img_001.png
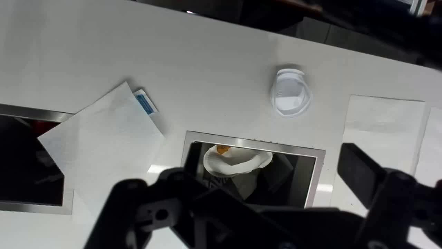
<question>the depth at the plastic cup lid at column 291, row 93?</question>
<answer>The plastic cup lid at column 291, row 93 sits about 478 mm away.</answer>
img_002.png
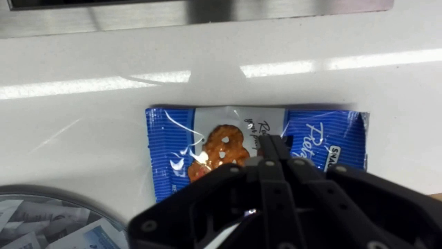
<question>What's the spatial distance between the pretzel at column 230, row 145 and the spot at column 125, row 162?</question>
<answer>About 92 mm, straight-line.</answer>
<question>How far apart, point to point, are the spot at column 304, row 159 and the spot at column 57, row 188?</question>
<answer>roughly 211 mm</answer>
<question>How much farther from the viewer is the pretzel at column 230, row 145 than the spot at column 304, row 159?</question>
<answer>Roughly 73 mm farther from the camera.</answer>
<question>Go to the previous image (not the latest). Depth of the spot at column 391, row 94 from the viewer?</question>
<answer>Close to 519 mm.</answer>
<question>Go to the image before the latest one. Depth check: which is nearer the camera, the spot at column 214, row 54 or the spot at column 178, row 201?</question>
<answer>That would be the spot at column 178, row 201.</answer>
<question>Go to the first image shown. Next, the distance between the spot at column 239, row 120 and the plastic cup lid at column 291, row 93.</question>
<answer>That's roughly 110 mm.</answer>
